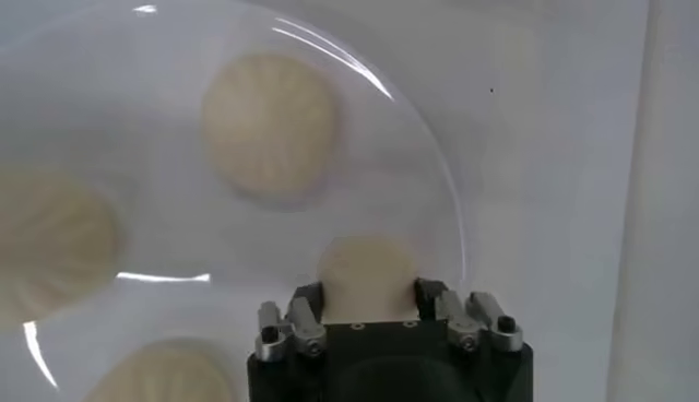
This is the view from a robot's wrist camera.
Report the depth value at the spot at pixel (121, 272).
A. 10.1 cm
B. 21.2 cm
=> B
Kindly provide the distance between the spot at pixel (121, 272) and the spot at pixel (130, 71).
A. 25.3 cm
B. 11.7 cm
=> B
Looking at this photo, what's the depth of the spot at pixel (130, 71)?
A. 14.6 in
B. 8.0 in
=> B
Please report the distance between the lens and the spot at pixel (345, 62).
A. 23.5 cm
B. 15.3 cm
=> A
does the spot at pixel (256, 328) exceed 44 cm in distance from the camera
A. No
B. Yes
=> A
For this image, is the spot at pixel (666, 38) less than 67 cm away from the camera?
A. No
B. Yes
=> B
